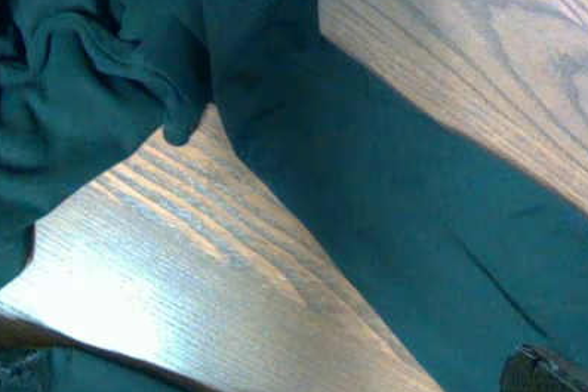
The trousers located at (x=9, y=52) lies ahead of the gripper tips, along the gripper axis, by 200 mm.
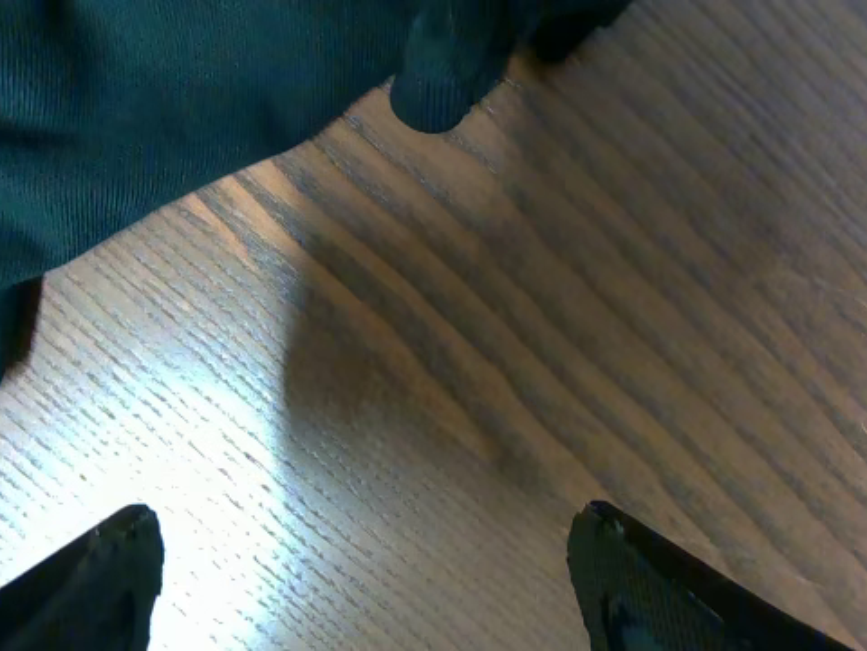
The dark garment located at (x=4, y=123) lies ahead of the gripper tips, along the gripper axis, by 55 mm.
